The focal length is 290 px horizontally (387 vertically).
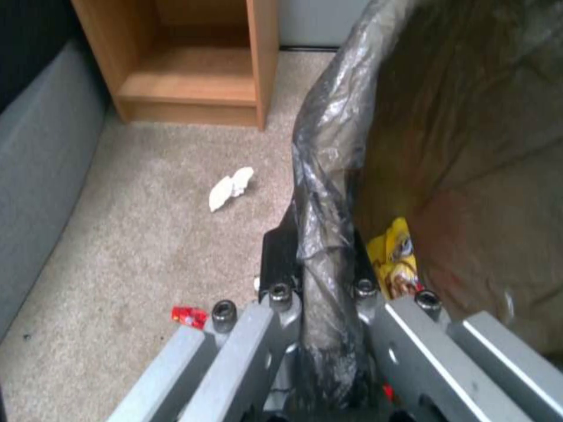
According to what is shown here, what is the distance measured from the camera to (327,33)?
0.94 meters

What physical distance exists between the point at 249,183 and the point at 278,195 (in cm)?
7.6

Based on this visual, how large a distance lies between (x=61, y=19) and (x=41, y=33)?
6.3cm

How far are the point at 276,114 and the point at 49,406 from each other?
67.6 cm

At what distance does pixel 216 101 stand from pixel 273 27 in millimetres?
256

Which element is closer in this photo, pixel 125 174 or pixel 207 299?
pixel 207 299

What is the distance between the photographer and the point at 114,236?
630mm

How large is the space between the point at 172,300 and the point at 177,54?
0.59 meters

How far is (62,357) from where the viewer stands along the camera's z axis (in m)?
0.49

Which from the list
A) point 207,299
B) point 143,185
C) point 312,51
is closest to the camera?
point 207,299

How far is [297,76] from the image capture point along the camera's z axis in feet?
2.99

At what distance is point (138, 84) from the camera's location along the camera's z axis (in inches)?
31.36

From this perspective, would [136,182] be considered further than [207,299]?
Yes

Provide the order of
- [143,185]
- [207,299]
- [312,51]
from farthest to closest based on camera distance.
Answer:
[312,51] → [143,185] → [207,299]

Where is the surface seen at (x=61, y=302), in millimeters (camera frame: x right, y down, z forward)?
(-423, 132, 548)

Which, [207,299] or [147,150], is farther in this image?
[147,150]

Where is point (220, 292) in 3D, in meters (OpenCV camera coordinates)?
(-0.117, 0.118, 0.556)

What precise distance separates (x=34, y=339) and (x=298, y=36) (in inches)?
35.74

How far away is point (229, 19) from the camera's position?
950mm

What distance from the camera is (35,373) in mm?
475

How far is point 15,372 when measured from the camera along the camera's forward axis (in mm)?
475

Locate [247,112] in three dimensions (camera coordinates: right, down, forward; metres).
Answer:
(-0.092, -0.198, 0.774)

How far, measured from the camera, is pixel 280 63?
95.4cm
